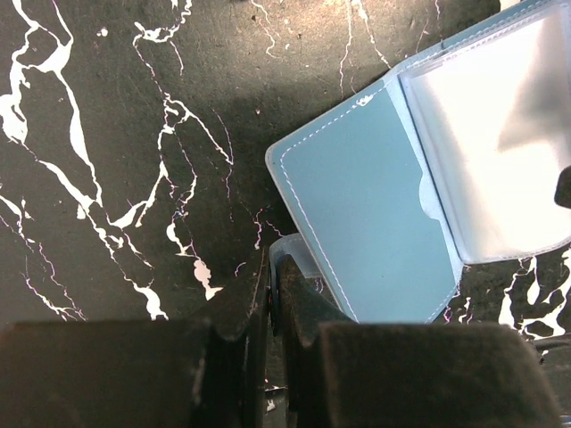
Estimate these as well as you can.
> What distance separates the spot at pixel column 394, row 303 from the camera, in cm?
Around 14.4 centimetres.
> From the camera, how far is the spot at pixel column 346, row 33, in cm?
Around 14.5 centimetres.
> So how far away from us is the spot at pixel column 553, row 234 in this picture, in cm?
Around 15.1 centimetres.
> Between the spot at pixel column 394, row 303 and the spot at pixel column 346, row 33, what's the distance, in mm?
Around 114 millimetres.
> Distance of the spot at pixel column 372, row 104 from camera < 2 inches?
No.
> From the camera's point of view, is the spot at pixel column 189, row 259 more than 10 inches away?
No.
